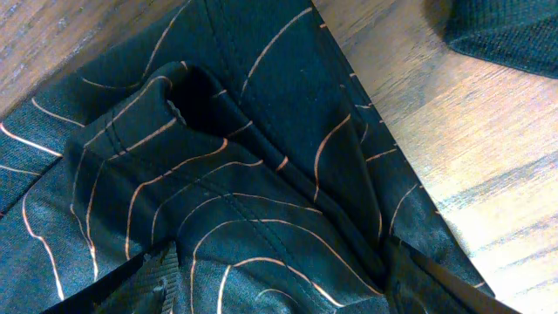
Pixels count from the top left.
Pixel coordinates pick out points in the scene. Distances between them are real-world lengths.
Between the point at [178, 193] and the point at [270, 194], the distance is 0.028 metres.
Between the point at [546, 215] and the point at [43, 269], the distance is 0.174 metres.
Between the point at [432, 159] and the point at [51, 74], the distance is 0.117 metres.
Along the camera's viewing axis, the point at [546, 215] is 0.096 metres out.
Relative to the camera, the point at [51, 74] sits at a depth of 0.080 metres.
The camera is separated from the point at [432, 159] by 0.089 metres.
